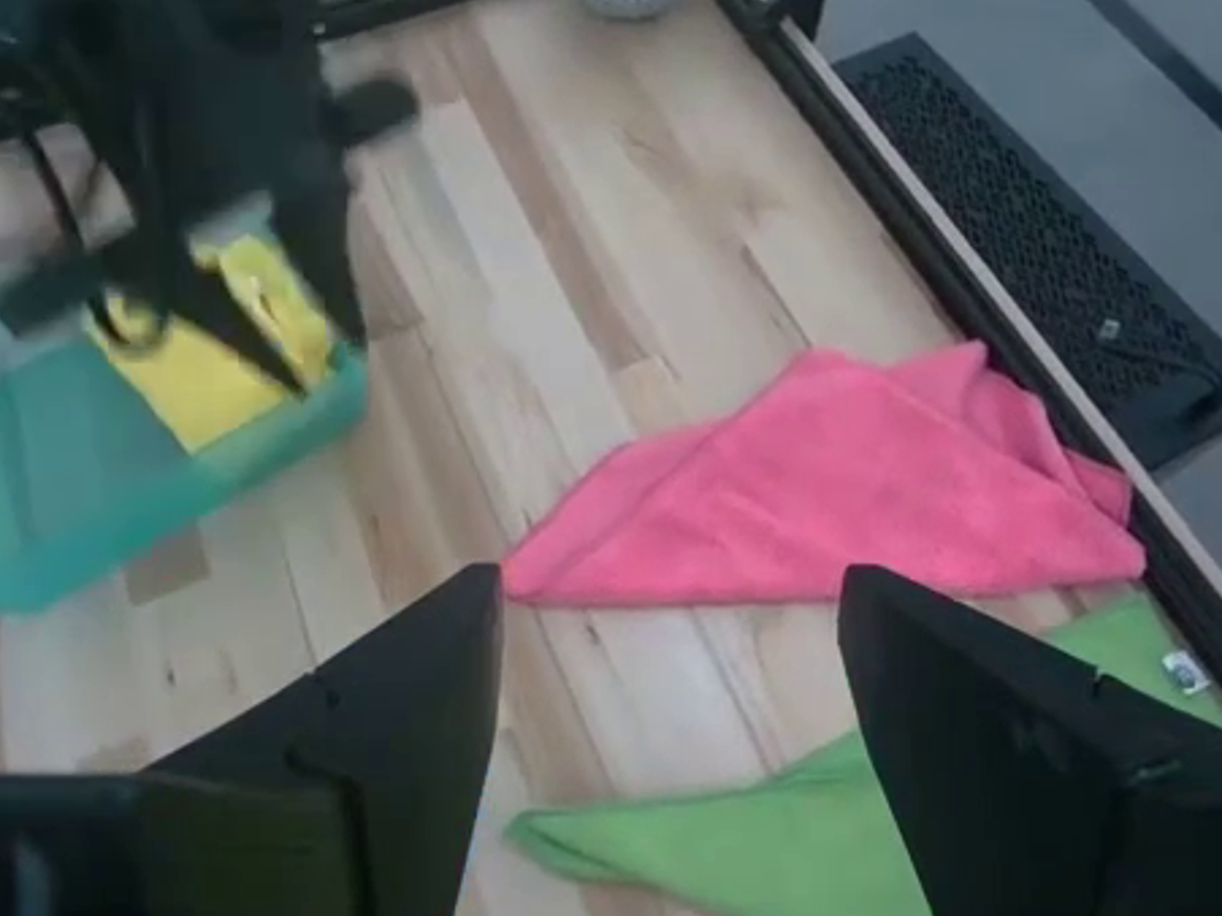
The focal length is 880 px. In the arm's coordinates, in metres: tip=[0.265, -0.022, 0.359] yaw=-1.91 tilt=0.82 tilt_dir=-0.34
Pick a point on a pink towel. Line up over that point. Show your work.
Pink towel: at (895, 467)
Going straight down, the gripper lands at: (609, 807)
Error right in the image ≈ 0.171 m
Error up in the image ≈ 0.185 m
Image right, in the arm's axes = (cos(yaw), sin(yaw)) = (cos(-1.91), sin(-1.91)) = (-0.333, -0.943)
Image up, in the arm's axes = (-sin(yaw), cos(yaw)) = (0.943, -0.333)
Move = error right × image right + error up × image up = 0.171 × (-0.333, -0.943) + 0.185 × (0.943, -0.333) = (0.118, -0.223) m
Target = tip + move = (0.265, -0.022) + (0.118, -0.223) = (0.383, -0.245) m
Length of the move = √(0.118² + (-0.223)²) = 0.252 m
Lined up before moving (within 0.02 m)? 0.252 ≥ 0.02, so no
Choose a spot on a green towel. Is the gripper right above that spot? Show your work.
Green towel: at (776, 855)
Going straight down, the gripper lands at: (609, 807)
Error right in the image ≈ 0.081 m
Error up in the image ≈ -0.022 m
Image right, in the arm's axes = (cos(yaw), sin(yaw)) = (cos(-1.91), sin(-1.91)) = (-0.333, -0.943)
Image up, in the arm's axes = (-sin(yaw), cos(yaw)) = (0.943, -0.333)
Move = error right × image right + error up × image up = 0.081 × (-0.333, -0.943) + (-0.022) × (0.943, -0.333) = (-0.048, -0.069) m
Target = tip + move = (0.265, -0.022) + (-0.048, -0.069) = (0.217, -0.091) m
Length of the move = √((-0.048)² + (-0.069)²) = 0.084 m
Lined up (within 0.02 m)? 0.084 ≥ 0.02, so no
